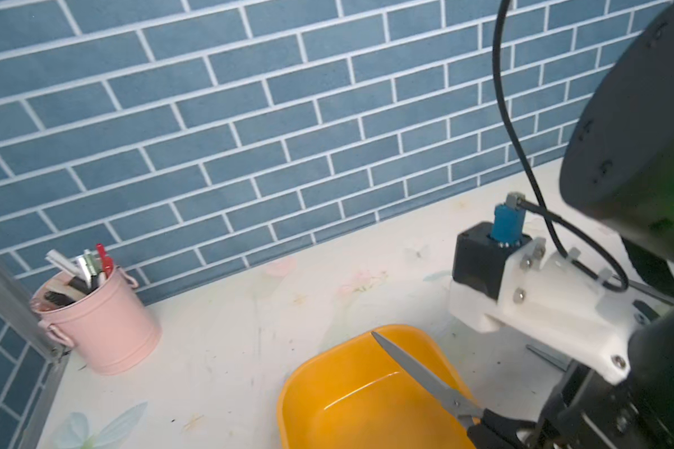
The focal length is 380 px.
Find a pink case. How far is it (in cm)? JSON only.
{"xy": [108, 325], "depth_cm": 47.9}
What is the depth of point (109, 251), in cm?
58.5
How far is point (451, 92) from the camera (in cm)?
64.8
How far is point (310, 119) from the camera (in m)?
0.58
